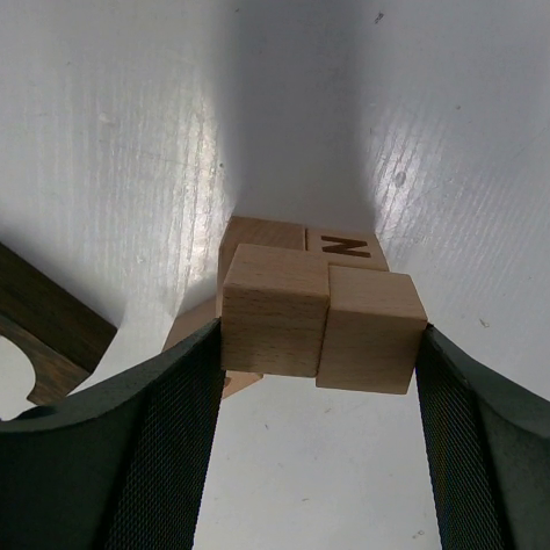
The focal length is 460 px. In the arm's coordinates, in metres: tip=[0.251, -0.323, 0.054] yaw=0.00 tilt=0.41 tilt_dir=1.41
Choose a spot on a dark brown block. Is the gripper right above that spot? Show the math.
Dark brown block: at (17, 303)
Spot straight below the gripper: (321, 328)
Error right in the picture ~ -0.112 m
Error up in the picture ~ -0.003 m
Picture right, in the arm's axes = (cos(yaw), sin(yaw)) = (cos(0.00), sin(0.00)) = (1.000, 0.000)
Picture up, in the arm's axes = (-sin(yaw), cos(yaw)) = (0.000, 1.000)
Move = error right * picture right + error up * picture up = -0.112 * (1.000, 0.000) + (-0.003) * (0.000, 1.000) = (-0.112, -0.003) m
New position = tip + move = (0.251, -0.323) + (-0.112, -0.003) = (0.139, -0.326) m
Distance to move = sqrt((-0.112)**2 + (-0.003)**2) = 0.112 m
Lined up (within 0.02 m)? 0.112 >= 0.02, so no
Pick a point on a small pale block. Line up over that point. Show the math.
Small pale block: at (376, 324)
Spot straight below the gripper: (321, 328)
Error right in the picture ~ 0.015 m
Error up in the picture ~ 0.010 m
Picture right, in the arm's axes = (cos(yaw), sin(yaw)) = (cos(0.00), sin(0.00)) = (1.000, 0.000)
Picture up, in the arm's axes = (-sin(yaw), cos(yaw)) = (0.000, 1.000)
Move = error right * picture right + error up * picture up = 0.015 * (1.000, 0.000) + 0.010 * (0.000, 1.000) = (0.015, 0.010) m
New position = tip + move = (0.251, -0.323) + (0.015, 0.010) = (0.266, -0.313) m
Distance to move = sqrt(0.015**2 + 0.010**2) = 0.018 m
Lined up before moving (within 0.02 m)? 0.018 < 0.02, so yes
